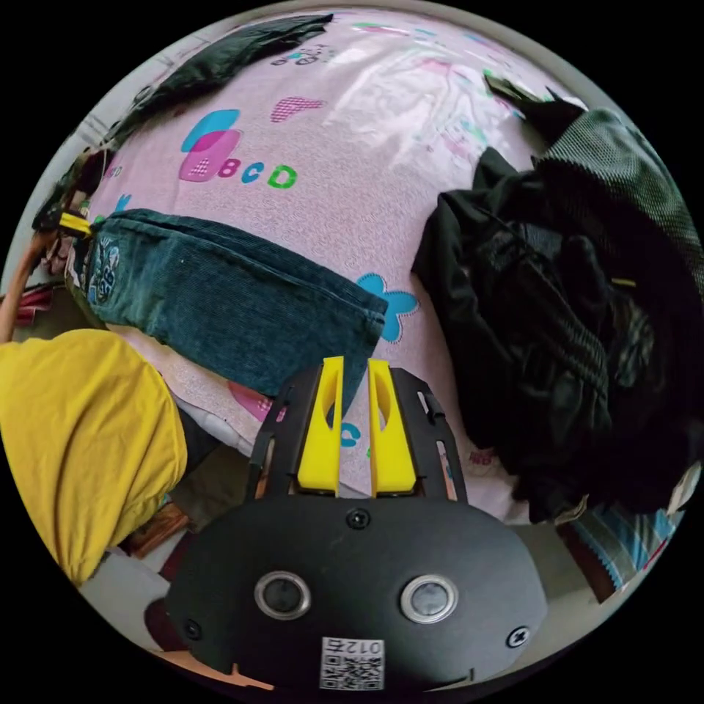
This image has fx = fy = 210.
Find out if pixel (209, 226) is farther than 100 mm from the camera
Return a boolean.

True

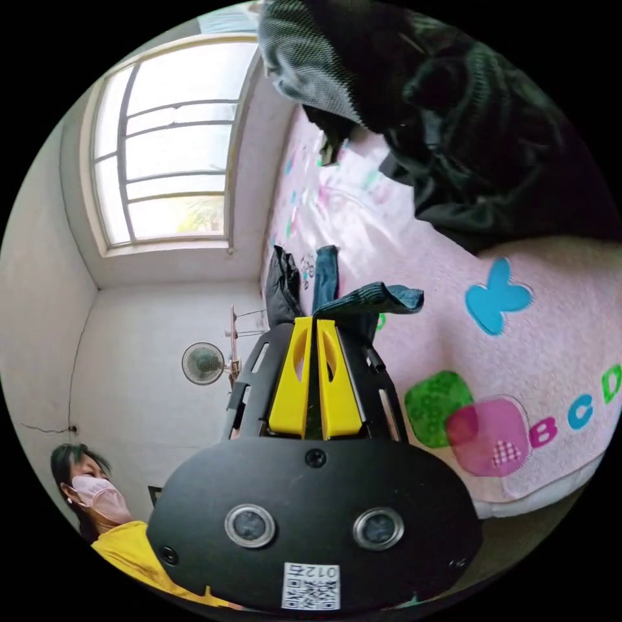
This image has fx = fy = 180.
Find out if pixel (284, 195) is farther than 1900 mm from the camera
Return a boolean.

False

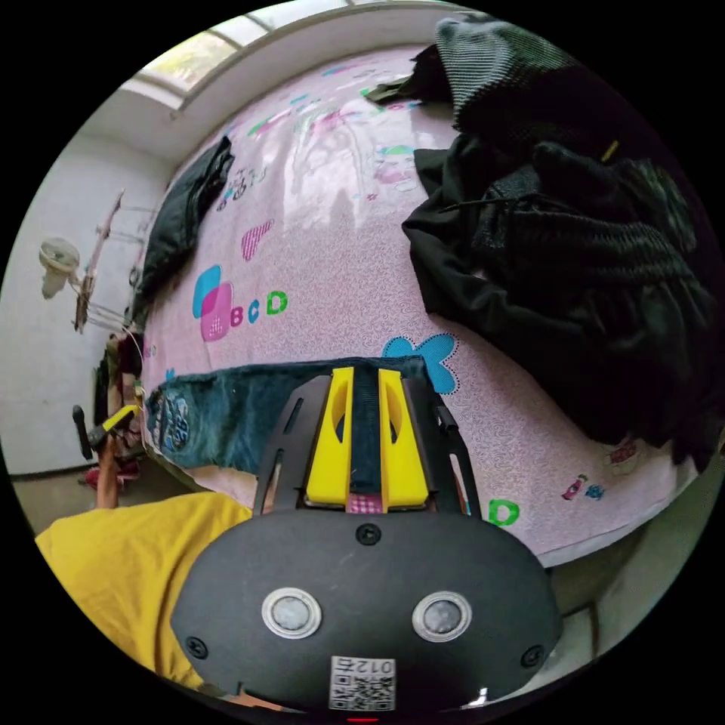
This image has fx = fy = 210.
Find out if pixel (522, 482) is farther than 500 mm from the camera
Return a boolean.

False

